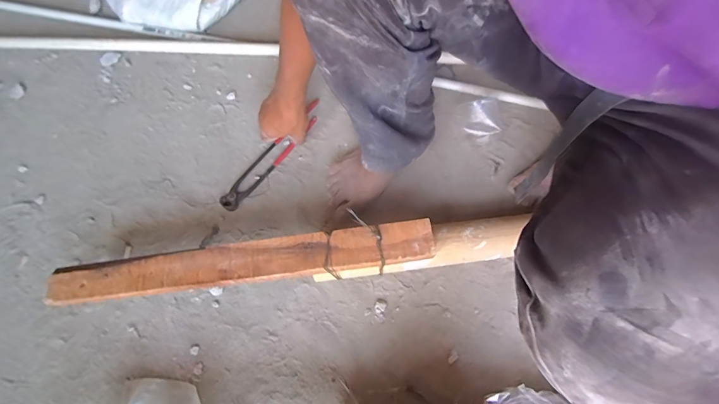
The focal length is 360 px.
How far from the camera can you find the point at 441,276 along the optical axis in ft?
1.92

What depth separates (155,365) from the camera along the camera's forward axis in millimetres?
539

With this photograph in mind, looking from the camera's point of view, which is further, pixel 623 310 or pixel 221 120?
pixel 221 120

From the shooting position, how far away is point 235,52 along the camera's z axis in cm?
73.9

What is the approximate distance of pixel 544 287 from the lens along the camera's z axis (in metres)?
0.25

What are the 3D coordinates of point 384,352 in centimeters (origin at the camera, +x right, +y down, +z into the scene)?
(3.7, 22.5, 54.3)

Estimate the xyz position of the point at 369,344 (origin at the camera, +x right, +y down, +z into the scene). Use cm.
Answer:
(1.5, 21.5, 55.0)

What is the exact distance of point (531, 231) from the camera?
0.29 meters

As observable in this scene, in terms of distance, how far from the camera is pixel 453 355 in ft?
1.79

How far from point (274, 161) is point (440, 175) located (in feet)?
0.98

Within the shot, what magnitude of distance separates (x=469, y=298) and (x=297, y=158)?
37.0 cm

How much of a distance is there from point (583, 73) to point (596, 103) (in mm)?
76

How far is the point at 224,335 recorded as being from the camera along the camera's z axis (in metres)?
0.56

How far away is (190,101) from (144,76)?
103 millimetres

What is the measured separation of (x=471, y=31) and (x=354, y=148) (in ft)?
1.13

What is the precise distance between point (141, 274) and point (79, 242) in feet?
0.66

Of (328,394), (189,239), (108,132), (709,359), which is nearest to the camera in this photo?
(709,359)

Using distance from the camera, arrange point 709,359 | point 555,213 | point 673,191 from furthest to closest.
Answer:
1. point 555,213
2. point 673,191
3. point 709,359

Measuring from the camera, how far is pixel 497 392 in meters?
0.51

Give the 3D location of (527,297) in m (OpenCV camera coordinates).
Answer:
(0.125, 0.070, 0.269)

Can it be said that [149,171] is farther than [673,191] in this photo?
Yes

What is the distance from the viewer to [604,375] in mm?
209
